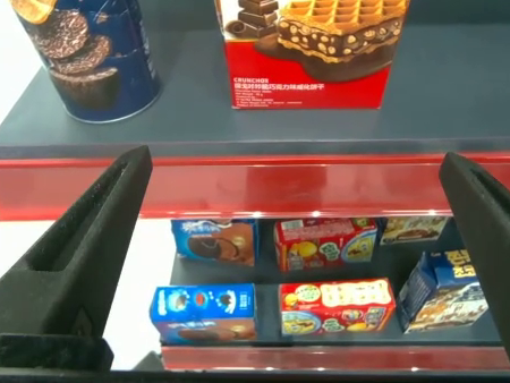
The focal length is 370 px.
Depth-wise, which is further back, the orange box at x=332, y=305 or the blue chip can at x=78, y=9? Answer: orange box
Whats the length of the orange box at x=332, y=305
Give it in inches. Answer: 6.0
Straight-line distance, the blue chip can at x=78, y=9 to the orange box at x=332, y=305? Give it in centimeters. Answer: 44.1
